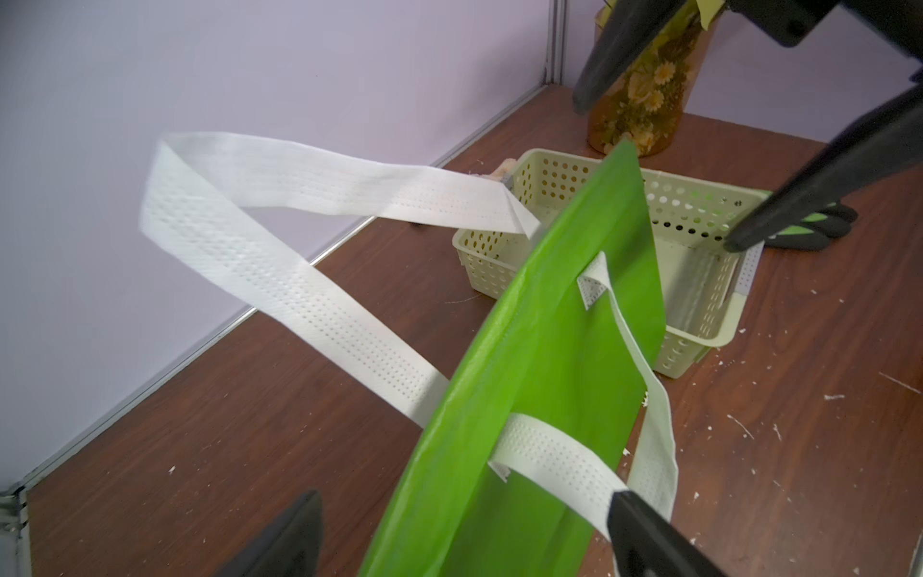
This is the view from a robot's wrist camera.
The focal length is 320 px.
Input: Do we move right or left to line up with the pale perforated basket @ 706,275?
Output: Right
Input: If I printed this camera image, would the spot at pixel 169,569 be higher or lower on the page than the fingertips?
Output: Lower
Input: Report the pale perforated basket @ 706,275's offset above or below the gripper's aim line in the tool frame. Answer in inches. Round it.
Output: Down 2in
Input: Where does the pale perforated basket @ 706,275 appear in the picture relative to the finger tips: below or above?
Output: Above
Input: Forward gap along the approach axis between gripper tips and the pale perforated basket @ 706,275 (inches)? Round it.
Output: 12in
